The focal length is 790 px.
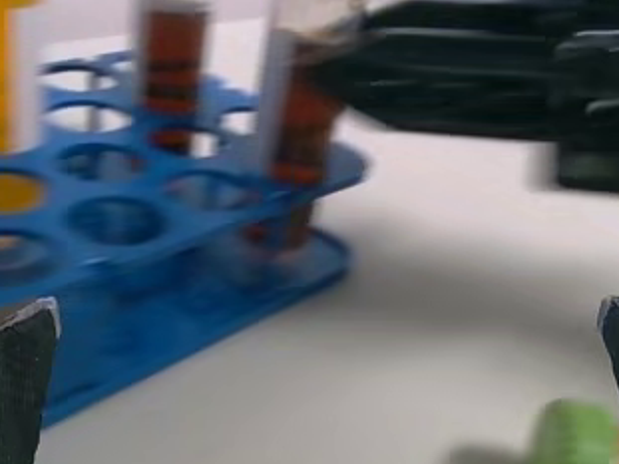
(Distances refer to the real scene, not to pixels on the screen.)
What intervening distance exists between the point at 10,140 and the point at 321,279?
0.114 metres

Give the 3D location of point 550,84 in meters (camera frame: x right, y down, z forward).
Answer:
(0.062, -0.038, 0.208)

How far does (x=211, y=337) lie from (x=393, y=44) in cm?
10.2

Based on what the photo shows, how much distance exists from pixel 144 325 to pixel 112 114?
8.9 cm

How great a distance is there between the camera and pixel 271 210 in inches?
9.47

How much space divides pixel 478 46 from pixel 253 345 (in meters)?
0.111

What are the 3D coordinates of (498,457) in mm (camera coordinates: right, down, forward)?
(52, 62, 220)

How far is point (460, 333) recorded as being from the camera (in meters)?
0.272

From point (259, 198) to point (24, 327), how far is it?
0.156 meters

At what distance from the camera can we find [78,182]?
230mm

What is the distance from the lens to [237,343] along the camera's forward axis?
24.8 centimetres

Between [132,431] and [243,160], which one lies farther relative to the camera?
[243,160]

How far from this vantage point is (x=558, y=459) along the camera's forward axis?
187 mm

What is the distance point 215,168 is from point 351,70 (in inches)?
2.21

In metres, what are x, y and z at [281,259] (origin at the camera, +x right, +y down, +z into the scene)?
(-0.010, 0.010, 0.270)

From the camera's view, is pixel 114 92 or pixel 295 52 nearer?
pixel 295 52

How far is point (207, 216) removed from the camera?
0.228 metres

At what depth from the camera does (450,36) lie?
21.9 cm

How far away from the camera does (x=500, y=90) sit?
0.701ft

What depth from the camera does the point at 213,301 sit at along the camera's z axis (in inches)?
10.01

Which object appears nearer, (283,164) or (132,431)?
(132,431)
